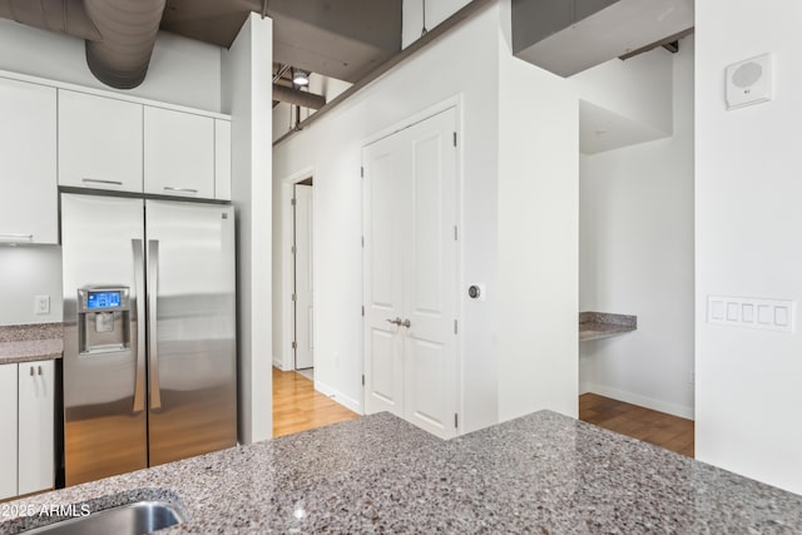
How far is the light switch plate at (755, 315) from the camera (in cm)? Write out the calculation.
Edges: (706, 310), (794, 316)
Actual span ≈ 32.2 cm
Span in the image = √((794 - 706)² + (316 - 310)²) = 88 px
Focal length ≈ 440 px
Depth = focal length × actual span / span in the image = 440 × 32.2 / 88 = 161.0 cm
